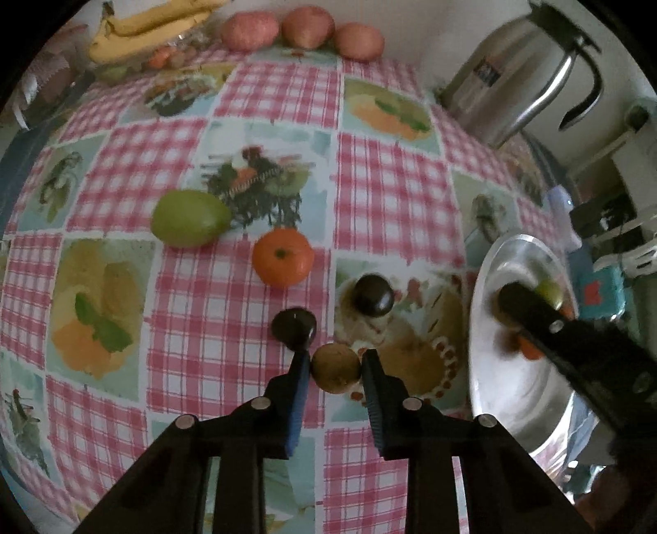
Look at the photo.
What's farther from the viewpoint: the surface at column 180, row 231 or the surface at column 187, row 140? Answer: The surface at column 187, row 140 is the more distant one.
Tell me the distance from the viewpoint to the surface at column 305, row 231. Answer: Roughly 18.0 cm from the viewpoint.
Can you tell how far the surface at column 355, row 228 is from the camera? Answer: Close to 19.0 cm.
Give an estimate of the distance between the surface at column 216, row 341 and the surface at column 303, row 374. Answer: That's roughly 8.0 cm.
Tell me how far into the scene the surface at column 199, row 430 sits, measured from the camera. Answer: 6.1 cm from the camera.
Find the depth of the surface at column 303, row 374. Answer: 10.0 cm, roughly.
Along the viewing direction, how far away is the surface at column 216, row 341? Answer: The camera is 14.9 cm from the surface at column 216, row 341.
